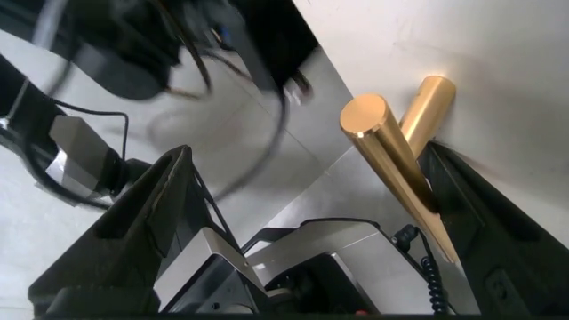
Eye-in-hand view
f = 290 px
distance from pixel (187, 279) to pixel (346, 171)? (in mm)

Straight-line distance, pixel (187, 279) to pixel (346, 171): 636 millimetres.

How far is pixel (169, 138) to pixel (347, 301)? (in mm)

A string stretched from pixel (169, 138) to pixel (347, 301) would measure 504 millimetres.

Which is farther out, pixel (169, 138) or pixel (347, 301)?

Of pixel (169, 138) and pixel (347, 301), the one sitting further away is pixel (169, 138).

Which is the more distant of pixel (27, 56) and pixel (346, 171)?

Out of pixel (27, 56) and pixel (346, 171), the one further from the camera is pixel (346, 171).

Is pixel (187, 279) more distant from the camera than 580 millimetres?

No

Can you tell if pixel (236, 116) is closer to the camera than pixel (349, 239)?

No

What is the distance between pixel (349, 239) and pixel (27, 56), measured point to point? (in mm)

Straight-line distance, pixel (349, 239) to pixel (27, 56): 666 millimetres.

